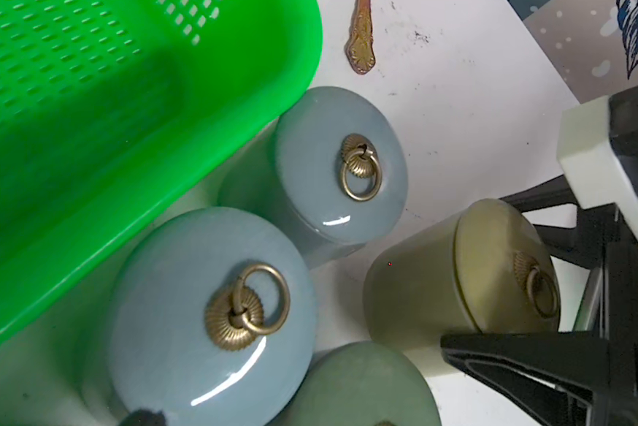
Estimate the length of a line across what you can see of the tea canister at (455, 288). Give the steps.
Physical span ≈ 11.2 cm
Endpoints: (365, 322), (549, 253)
Span in the image = sqrt((549 - 365)^2 + (322 - 253)^2) = 197 px
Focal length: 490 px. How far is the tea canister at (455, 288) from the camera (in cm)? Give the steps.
Distance from the camera = focal length * physical span / span in the image = 490 * 11.2 / 197 = 27.9 cm
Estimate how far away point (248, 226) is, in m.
0.199
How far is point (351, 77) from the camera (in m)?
0.398
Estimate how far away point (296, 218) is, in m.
0.229
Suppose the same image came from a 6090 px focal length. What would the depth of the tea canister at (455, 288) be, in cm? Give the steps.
Distance from the camera = focal length * physical span / span in the image = 6090 * 11.2 / 197 = 346.2 cm
